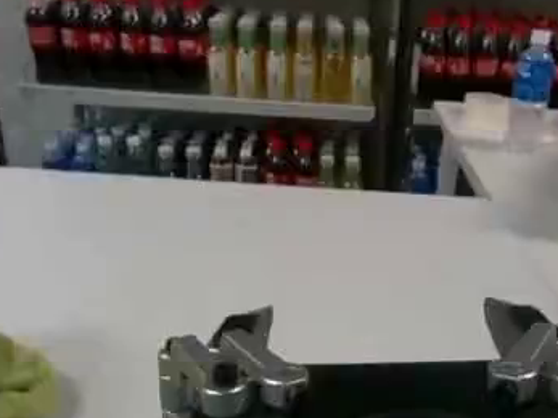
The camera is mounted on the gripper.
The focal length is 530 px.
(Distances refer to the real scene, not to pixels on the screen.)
The point at (140, 32) and the point at (82, 155) sit about 0.36 meters from each other.
The depth of the point at (221, 40) is 1.37 meters.
Of the two, the point at (304, 196) and the point at (335, 84), the farther is the point at (335, 84).
